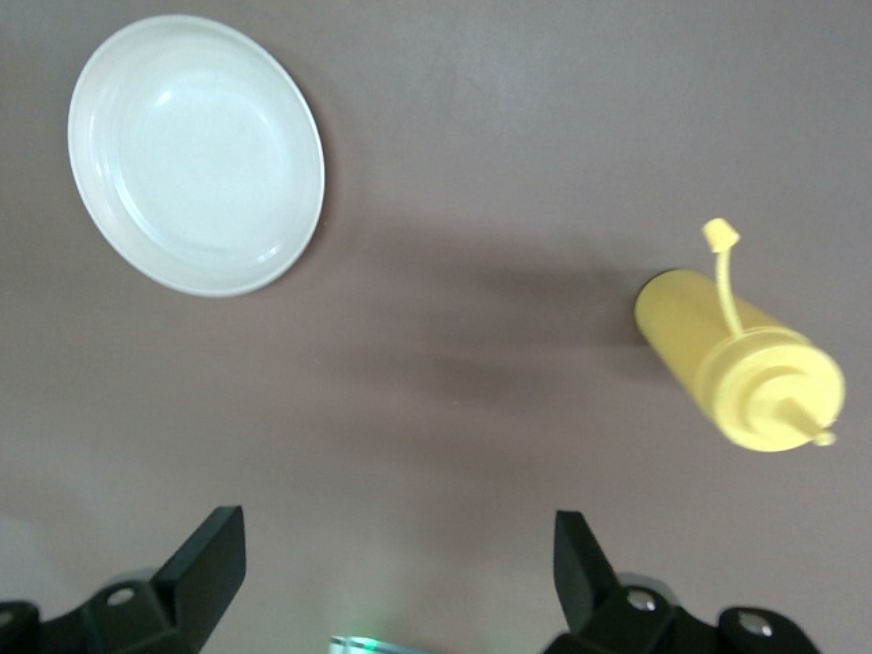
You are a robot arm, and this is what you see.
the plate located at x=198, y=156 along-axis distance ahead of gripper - 26.8 cm
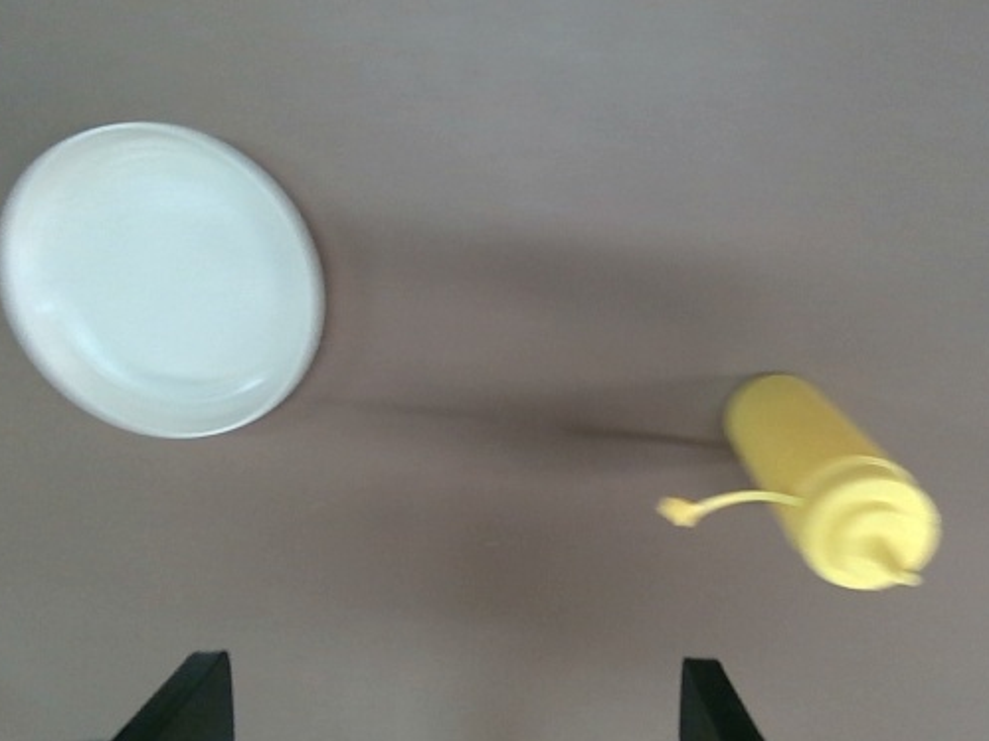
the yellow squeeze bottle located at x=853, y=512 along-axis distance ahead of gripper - 19.4 cm
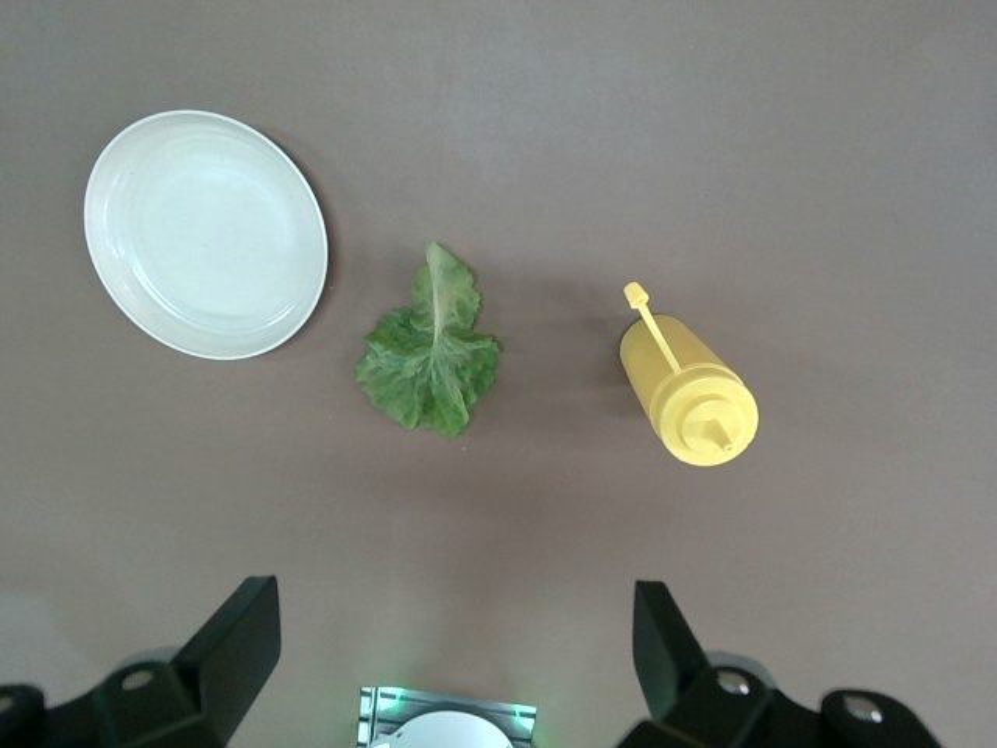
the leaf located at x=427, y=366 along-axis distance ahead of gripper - 36.4 cm
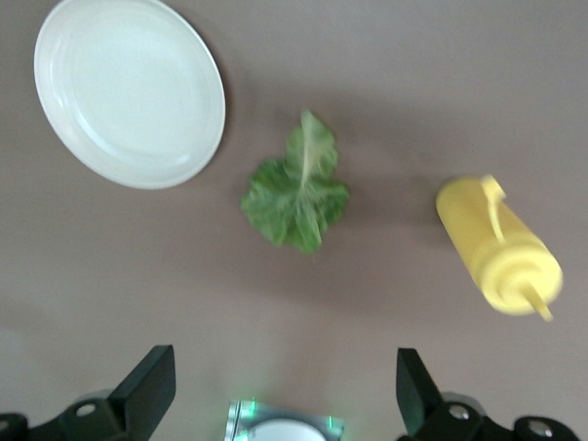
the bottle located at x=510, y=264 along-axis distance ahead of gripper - 13.1 cm
